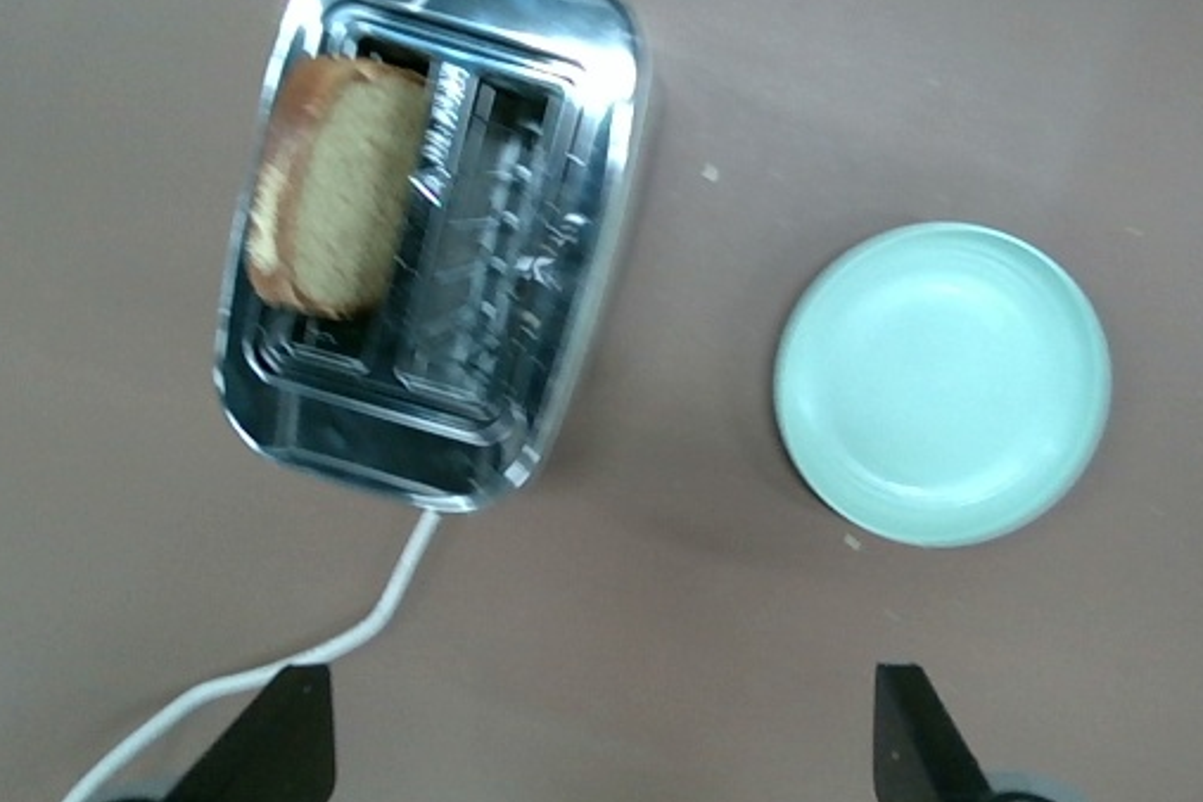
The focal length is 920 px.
length (the bread slice at (349,117)) ... 10.3 cm
more distant of the mint-green plate / the bread slice at (349,117) ... The mint-green plate
width across the mint-green plate ... 20.2 cm
